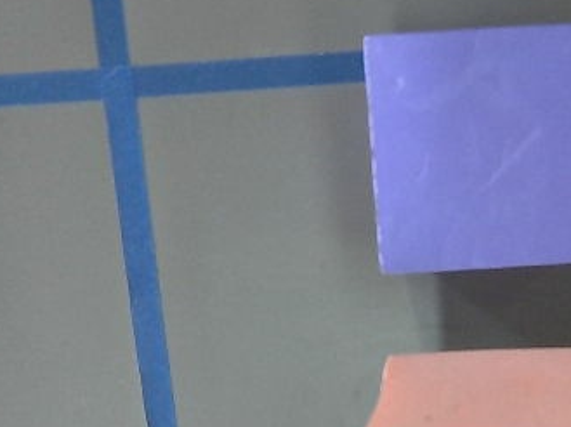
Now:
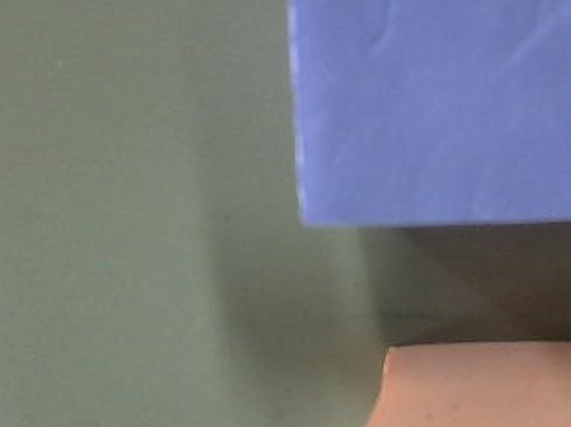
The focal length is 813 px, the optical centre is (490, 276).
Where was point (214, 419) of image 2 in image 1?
[315, 399]
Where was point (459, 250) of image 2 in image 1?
[470, 284]
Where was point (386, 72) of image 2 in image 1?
[423, 191]
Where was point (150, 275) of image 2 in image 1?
[274, 306]
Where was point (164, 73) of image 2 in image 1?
[282, 180]
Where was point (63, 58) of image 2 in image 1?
[220, 173]
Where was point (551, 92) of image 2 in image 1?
[511, 198]
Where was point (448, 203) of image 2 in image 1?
[458, 259]
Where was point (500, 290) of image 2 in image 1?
[497, 309]
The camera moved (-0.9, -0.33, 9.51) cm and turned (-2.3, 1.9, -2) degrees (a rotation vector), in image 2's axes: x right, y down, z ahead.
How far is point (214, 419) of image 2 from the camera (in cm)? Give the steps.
In image 1: (315, 399)
Lens distortion: small
Without the rotation = (315, 399) rotated by (2.3, -1.9, 2) degrees = (284, 360)
Shift in x = 284 - 214 = 70 px
Pixels from centre = 284 - 490 = -206 px
Depth = (focal length · move right - pixels from centre · move ahead) / shift = (813 · (-0.9) - (-206) · 9.51) / 70 = (-731.7 - (-1959.06)) / 70 = 1227.36 / 70 = 17.5 cm
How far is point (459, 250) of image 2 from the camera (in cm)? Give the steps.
In image 1: (470, 284)
Lens distortion: small
Without the rotation = (470, 284) rotated by (2.3, -1.9, 2) degrees = (443, 250)
Shift in x = 443 - 459 = -16 px
Pixels from centre = 443 - 490 = -47 px
Depth = (focal length · move right - pixels from centre · move ahead) / shift = (813 · (-0.9) - (-47) · 9.51) / (-16) = (-731.7 - (-446.97)) / (-16) = -284.73 / (-16) = 17.8 cm
